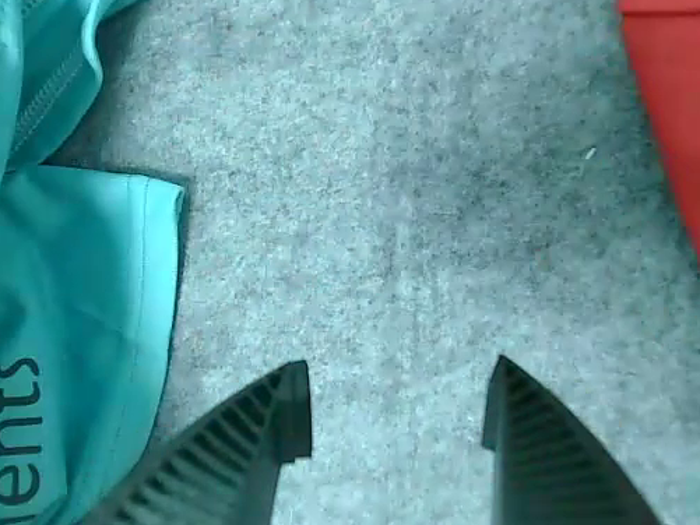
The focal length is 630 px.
The estimated depth of the spot at pixel (658, 486) from the camera is 7.6 inches.
The estimated distance from the spot at pixel (587, 299) to the teal shirt at (31, 217) is 6.3 inches.
The camera sees the teal shirt at (31, 217) at a depth of 7.0 inches.
The depth of the spot at pixel (407, 214) is 7.0 inches.
From the viewpoint of this photo, the spot at pixel (614, 198) is 6.9 inches away.
Depth-wise, of the spot at pixel (457, 109) and the spot at pixel (355, 483), the nearer is the spot at pixel (457, 109).
The camera sees the spot at pixel (587, 299) at a depth of 7.1 inches.
